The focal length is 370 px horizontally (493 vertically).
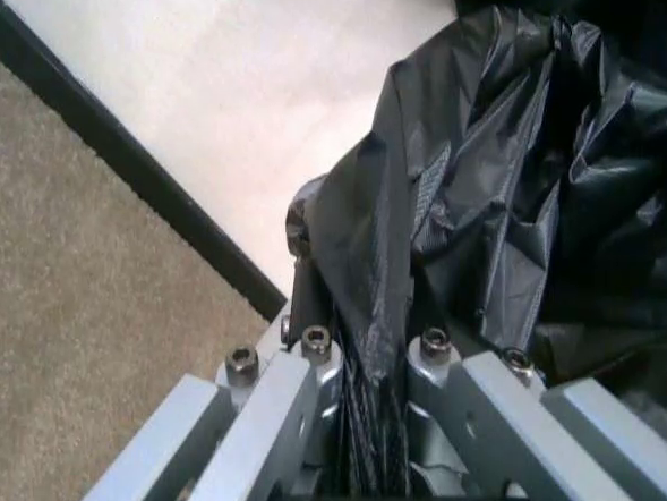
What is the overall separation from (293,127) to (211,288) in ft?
0.760

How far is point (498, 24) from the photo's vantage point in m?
0.133

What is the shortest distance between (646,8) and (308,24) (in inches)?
10.19

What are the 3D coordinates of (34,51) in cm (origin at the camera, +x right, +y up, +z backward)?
(-30.7, 15.3, -36.1)

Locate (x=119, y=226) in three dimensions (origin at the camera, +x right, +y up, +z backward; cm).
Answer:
(-25.9, 2.2, -43.2)

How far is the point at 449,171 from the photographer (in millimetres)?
125

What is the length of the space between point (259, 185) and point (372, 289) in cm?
37.6

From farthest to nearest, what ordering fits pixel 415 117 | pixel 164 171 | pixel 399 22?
pixel 164 171, pixel 399 22, pixel 415 117

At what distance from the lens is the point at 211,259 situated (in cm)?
52.5

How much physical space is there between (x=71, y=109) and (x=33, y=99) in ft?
0.121

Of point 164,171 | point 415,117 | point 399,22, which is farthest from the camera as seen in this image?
point 164,171

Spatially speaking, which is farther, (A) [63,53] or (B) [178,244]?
(B) [178,244]

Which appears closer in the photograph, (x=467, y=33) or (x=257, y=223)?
(x=467, y=33)

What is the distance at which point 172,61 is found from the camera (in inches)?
14.33

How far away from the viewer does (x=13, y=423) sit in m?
0.308

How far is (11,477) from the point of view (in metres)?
0.298

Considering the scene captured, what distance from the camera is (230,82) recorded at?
0.374m

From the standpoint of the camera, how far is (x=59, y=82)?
379mm

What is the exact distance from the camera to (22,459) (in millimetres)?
307

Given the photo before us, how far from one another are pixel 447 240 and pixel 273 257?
1.373 feet

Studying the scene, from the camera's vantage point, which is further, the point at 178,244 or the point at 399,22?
the point at 178,244

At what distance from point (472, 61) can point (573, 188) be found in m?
0.057

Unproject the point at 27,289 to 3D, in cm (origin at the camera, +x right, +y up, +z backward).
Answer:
(-29.6, -2.8, -34.0)
